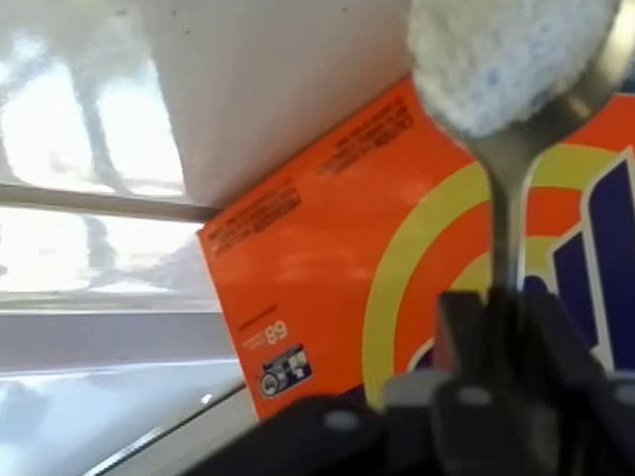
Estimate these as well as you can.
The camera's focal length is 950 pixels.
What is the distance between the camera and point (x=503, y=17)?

Around 14.9 centimeters.

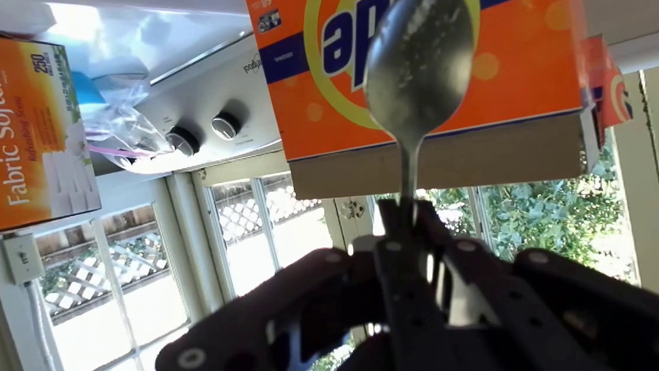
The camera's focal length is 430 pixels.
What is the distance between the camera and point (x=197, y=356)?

Around 8.5 centimeters.

